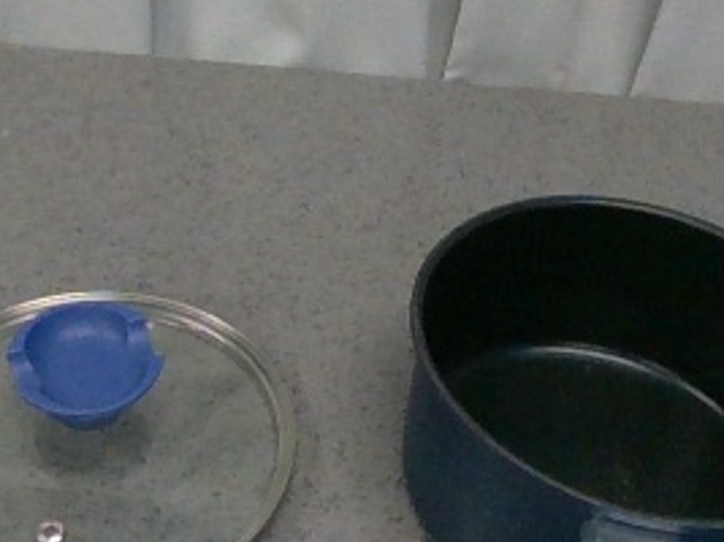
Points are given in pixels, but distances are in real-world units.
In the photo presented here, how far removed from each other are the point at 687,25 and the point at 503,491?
1.394ft

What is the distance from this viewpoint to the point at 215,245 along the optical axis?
561 millimetres

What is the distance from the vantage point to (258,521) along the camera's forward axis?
1.381ft

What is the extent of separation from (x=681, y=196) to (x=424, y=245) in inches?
6.66

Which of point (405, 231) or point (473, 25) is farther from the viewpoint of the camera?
point (473, 25)

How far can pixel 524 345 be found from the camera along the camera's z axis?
50.4 cm

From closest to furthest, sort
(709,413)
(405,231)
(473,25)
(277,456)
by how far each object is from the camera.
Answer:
(277,456)
(709,413)
(405,231)
(473,25)

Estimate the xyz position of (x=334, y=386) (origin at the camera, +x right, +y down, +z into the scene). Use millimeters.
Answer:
(-13, 51, 491)

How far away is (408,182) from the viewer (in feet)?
2.046

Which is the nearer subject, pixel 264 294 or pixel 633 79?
pixel 264 294

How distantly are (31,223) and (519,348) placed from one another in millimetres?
259

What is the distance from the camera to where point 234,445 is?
454 millimetres

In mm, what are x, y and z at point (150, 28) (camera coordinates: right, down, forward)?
(-143, -164, 712)

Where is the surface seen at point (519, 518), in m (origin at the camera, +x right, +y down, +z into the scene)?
(0.051, 0.081, 0.369)

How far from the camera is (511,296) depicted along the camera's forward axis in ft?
1.586

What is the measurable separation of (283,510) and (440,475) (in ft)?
0.234

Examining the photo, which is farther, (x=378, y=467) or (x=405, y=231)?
(x=405, y=231)

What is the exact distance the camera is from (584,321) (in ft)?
1.640

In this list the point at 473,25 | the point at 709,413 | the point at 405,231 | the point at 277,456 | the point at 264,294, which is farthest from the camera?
the point at 473,25

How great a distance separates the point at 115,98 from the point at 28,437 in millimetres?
281

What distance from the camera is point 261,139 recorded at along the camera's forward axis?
0.645 meters

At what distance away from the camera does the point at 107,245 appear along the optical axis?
55.3cm

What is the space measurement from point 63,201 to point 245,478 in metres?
0.215
